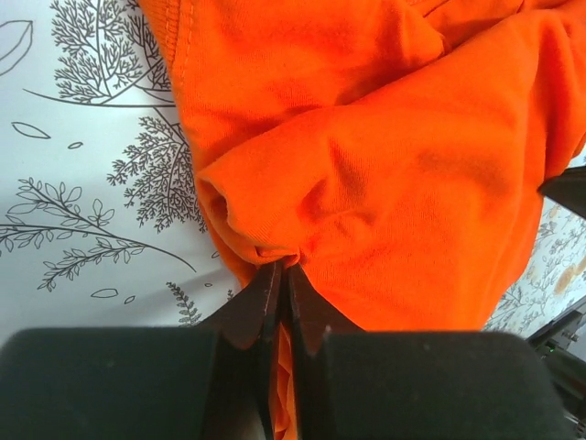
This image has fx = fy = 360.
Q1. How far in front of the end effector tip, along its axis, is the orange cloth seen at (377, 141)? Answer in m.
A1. ~0.013 m

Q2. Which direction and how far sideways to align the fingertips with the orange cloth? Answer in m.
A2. right: 0.031 m

